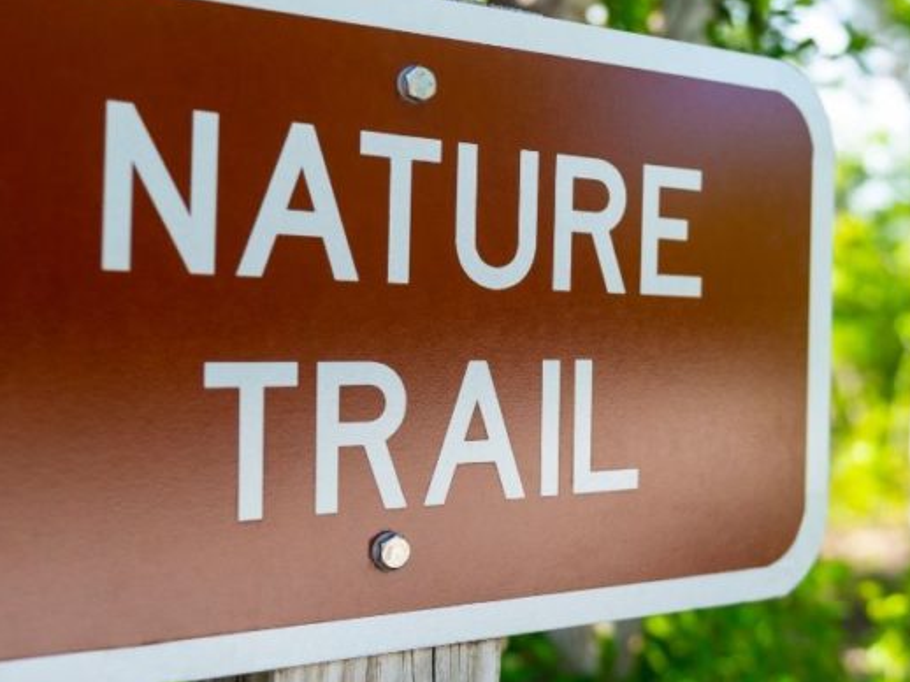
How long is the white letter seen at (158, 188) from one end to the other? 57 mm.
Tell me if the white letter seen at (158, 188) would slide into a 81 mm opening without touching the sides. Yes.
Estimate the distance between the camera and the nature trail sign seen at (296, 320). 623 mm.
